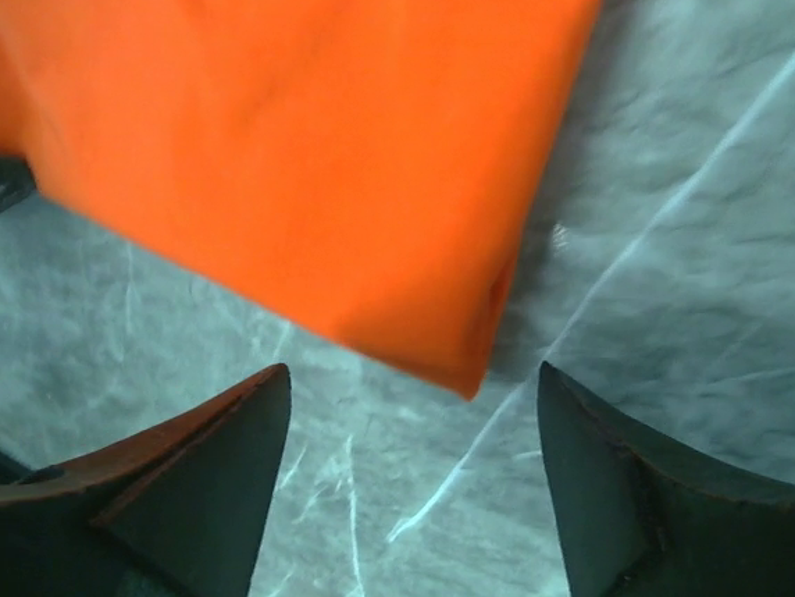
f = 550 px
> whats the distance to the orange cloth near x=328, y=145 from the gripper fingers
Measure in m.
0.065 meters
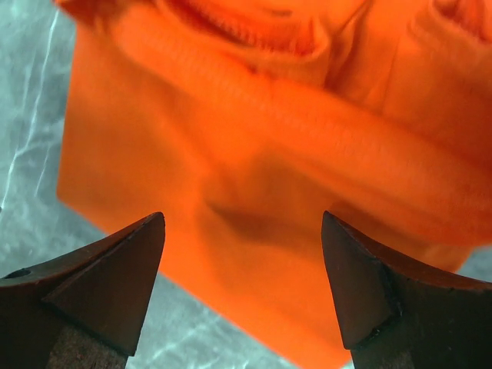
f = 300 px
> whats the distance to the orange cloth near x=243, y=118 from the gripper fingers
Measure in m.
0.049 meters
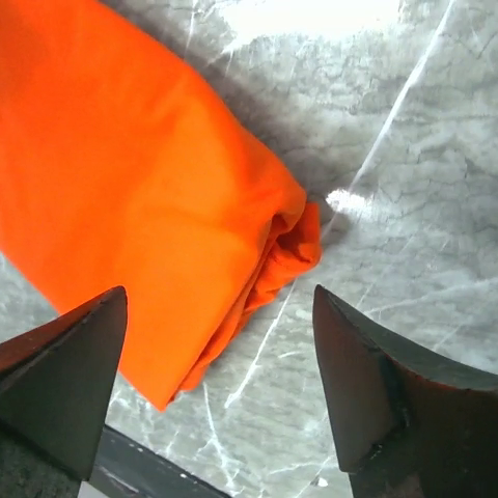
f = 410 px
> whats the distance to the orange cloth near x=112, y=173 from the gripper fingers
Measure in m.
0.113 meters
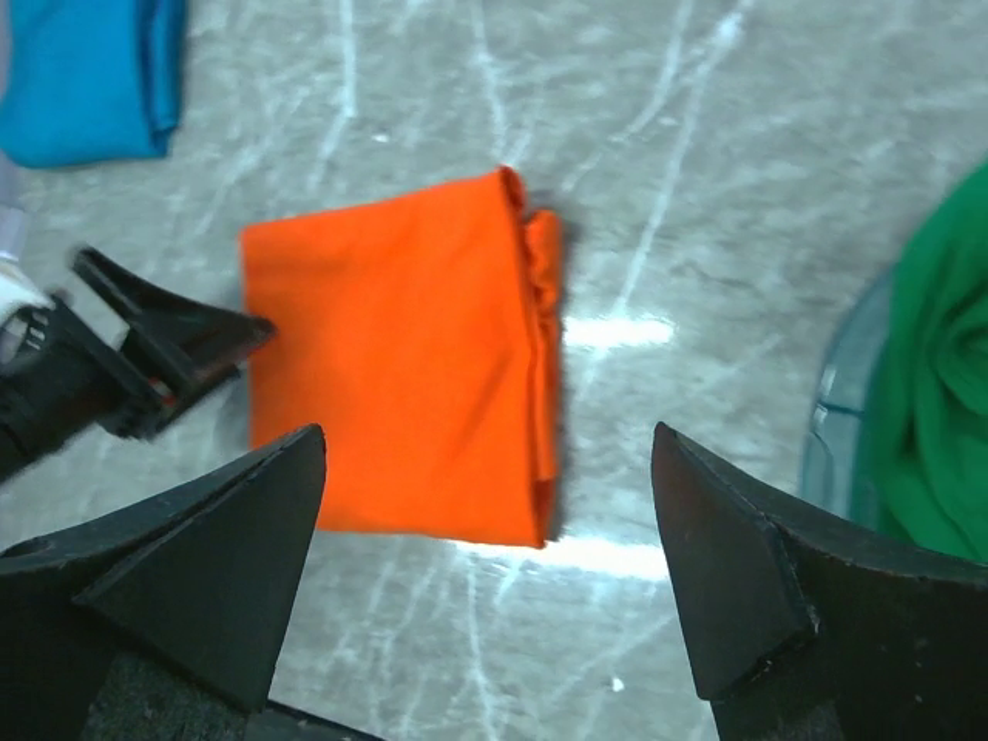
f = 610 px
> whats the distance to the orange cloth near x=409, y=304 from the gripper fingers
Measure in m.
0.255 meters
